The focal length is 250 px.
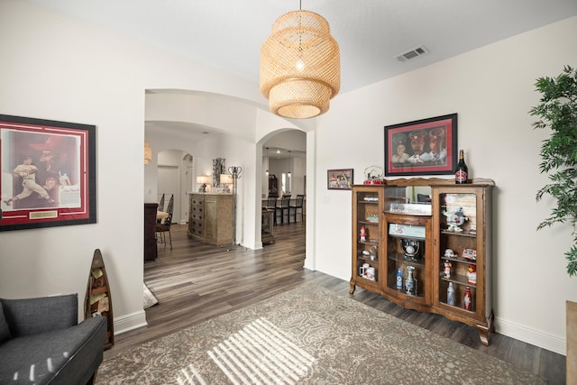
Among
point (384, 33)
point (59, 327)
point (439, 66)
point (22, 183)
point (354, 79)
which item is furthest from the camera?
point (354, 79)

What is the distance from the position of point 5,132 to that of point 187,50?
174 cm

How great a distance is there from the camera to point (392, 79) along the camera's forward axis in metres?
3.37

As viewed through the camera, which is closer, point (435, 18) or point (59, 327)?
point (59, 327)

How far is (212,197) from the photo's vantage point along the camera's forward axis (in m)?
6.14

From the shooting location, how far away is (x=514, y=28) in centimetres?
233

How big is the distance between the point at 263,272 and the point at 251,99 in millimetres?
2699

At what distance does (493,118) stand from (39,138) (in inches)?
165

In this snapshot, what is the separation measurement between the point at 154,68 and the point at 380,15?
7.47 ft

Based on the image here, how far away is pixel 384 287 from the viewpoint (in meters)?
3.06

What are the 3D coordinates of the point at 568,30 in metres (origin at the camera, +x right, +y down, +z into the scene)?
(2.44, -1.42, 2.19)

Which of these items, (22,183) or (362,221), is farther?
(362,221)

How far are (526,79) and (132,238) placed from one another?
413cm

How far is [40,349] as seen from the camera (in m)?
1.38

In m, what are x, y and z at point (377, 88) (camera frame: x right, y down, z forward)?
(1.25, -1.46, 3.54)

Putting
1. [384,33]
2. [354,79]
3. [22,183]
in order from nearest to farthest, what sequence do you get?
[22,183]
[384,33]
[354,79]

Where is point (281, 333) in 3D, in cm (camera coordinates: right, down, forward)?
(-7, 136, 244)

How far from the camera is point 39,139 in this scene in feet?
6.79

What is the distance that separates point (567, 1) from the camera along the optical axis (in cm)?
200

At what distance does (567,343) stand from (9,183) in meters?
3.93

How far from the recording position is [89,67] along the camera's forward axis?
2.30 meters

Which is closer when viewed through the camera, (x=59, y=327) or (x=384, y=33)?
(x=59, y=327)

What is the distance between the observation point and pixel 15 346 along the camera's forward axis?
141 cm
